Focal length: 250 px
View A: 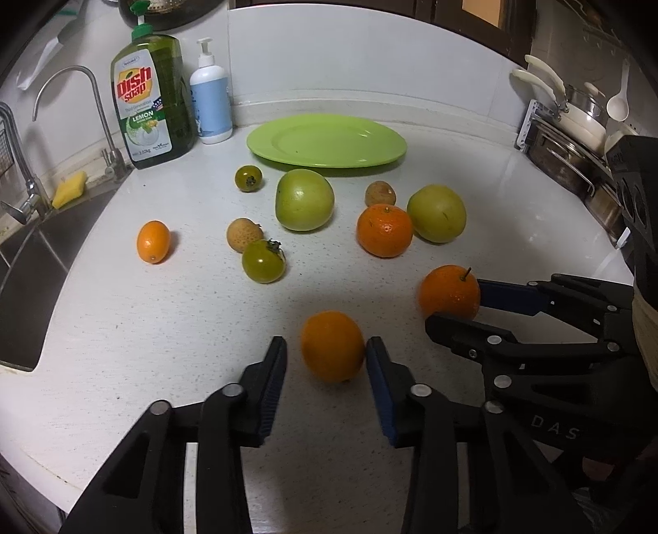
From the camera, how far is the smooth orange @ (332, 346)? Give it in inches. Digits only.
4.4
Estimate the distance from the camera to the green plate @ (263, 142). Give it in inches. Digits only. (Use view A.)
11.7
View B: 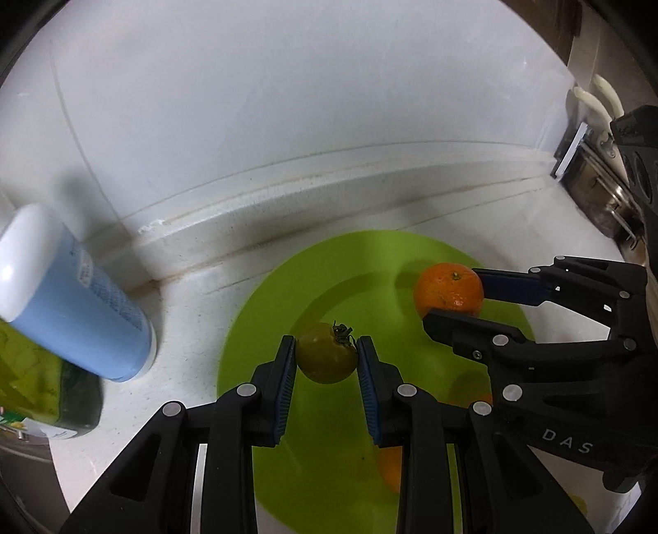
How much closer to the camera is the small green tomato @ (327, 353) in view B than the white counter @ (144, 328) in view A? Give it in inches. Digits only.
1.6
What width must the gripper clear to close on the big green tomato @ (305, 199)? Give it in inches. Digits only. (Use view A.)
1.8
